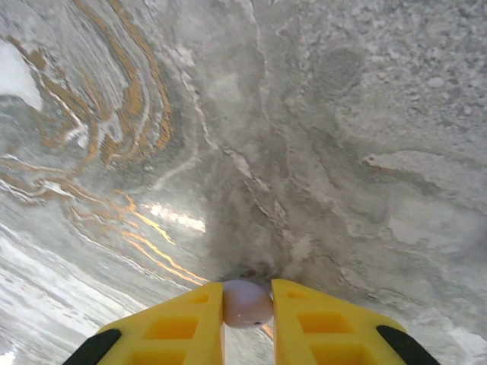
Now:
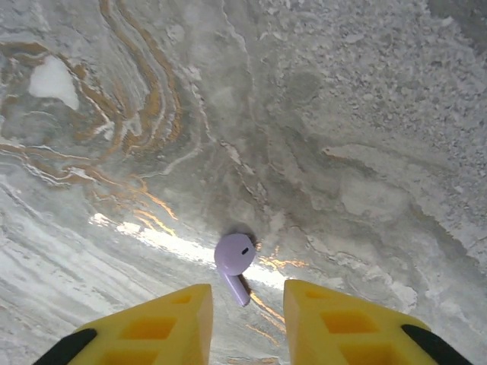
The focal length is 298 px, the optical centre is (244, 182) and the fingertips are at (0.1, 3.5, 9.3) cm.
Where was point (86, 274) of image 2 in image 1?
[75, 300]
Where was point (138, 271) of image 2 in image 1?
[133, 300]
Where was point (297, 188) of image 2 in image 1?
[327, 208]
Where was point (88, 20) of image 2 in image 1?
out of view
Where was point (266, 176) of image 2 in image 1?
[286, 193]
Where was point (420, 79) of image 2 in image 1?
out of view
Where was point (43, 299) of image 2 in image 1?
[33, 324]
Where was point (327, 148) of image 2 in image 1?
[371, 157]
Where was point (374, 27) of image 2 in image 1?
out of view
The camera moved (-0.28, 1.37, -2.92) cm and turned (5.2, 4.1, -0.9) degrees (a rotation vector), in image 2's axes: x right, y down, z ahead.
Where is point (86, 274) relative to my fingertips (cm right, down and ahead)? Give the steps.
In image 1: (75, 300)
Lens distortion: small
With the camera's turn undone = (75, 300) rotated by (-5.2, -4.1, 0.9) degrees = (35, 336)
Parallax in y = 336 - 274 = 62 px
Pixels from centre = 336 - 182 = 154 px
Depth = (focal length × move down - pixels from centre × move ahead) / parallax = (298 × 1.37 - 154 × (-2.92)) / 62 = (408.26 - (-449.68)) / 62 = 857.94 / 62 = 13.8 cm
Right of the camera = (x - centre x) × depth / focal length = (86 - 244) × 13.8 / 298 = -7.3 cm
Down from the camera = (y - centre y) × depth / focal length = (274 - 182) × 13.8 / 298 = 4.3 cm
From the fingertips = (right, down, depth) - fingertips = (-7.3, 4.3, 13.8) - (0.1, 3.5, 9.3) = (-7.4, 0.8, 4.5) cm
Between the fingers? no
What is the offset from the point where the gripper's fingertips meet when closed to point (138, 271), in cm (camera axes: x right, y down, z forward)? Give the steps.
In image 1: (133, 300)
Lens distortion: small
With the camera's turn undone = (133, 300) rotated by (-5.2, -4.1, 0.9) degrees = (100, 335)
Parallax in y = 335 - 271 = 64 px
Pixels from centre = 335 - 182 = 153 px
Depth = (focal length × move down - pixels from centre × move ahead) / parallax = (298 × 1.37 - 153 × (-2.92)) / 64 = (408.26 - (-446.76)) / 64 = 855.02 / 64 = 13.4 cm
Right of the camera = (x - centre x) × depth / focal length = (138 - 244) × 13.4 / 298 = -4.8 cm
Down from the camera = (y - centre y) × depth / focal length = (271 - 182) × 13.4 / 298 = 4.0 cm
From the fingertips = (right, down, depth) - fingertips = (-4.8, 4.0, 13.4) - (0.1, 3.5, 9.3) = (-4.9, 0.5, 4.1) cm
Between the fingers? no
